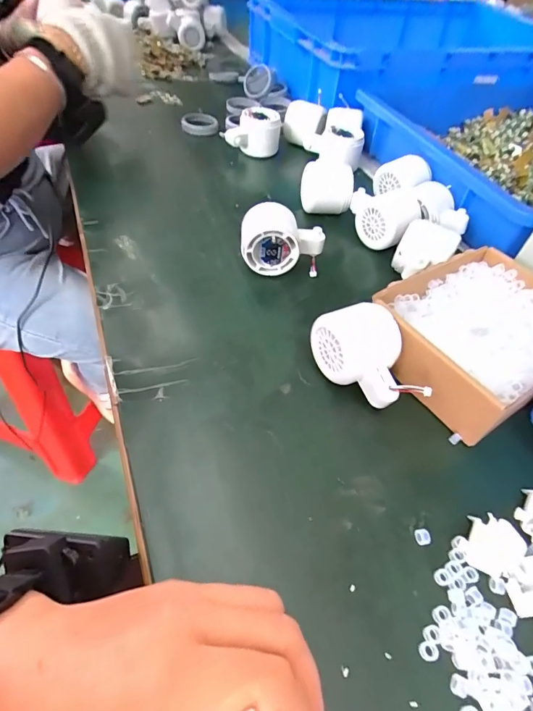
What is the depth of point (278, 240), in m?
0.40
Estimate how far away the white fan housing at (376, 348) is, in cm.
32.7
